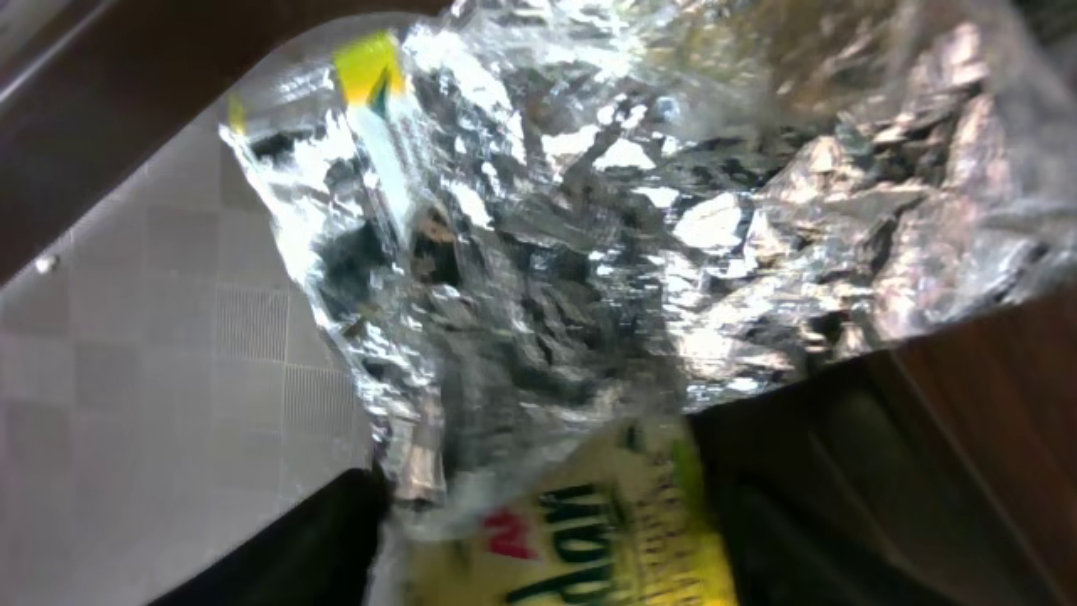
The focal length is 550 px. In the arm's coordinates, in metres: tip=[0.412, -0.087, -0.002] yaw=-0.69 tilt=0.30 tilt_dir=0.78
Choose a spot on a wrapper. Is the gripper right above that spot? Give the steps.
Wrapper: pixel (630, 204)
Spot straight below the gripper: (537, 493)
Error right in the picture ≈ 0.013 m
Error up in the picture ≈ 0.050 m
Picture right, in the arm's axes = (cos(yaw), sin(yaw)) = (cos(-0.69), sin(-0.69)) = (0.771, -0.637)
Picture up, in the arm's axes = (-sin(yaw), cos(yaw)) = (0.637, 0.771)
Move = error right × picture right + error up × picture up = 0.013 × (0.771, -0.637) + 0.050 × (0.637, 0.771) = (0.042, 0.030) m
Target = tip + move = (0.412, -0.087) + (0.042, 0.030) = (0.454, -0.057) m
Length of the move = √(0.042² + 0.030²) = 0.052 m
Lined up (within 0.02 m)? 0.052 ≥ 0.02, so no
